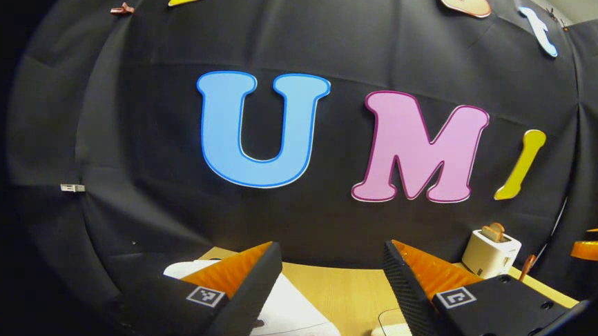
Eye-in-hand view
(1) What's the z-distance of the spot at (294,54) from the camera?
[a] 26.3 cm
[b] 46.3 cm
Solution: [b]
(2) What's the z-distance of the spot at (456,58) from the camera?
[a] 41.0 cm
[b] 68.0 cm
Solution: [a]
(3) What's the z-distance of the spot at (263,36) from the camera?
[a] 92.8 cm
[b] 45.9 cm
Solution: [b]
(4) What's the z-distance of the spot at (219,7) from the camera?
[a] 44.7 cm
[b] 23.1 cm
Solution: [a]
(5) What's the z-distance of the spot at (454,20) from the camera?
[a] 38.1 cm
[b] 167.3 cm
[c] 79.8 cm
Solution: [a]
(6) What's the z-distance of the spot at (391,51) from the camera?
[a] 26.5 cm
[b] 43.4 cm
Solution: [b]
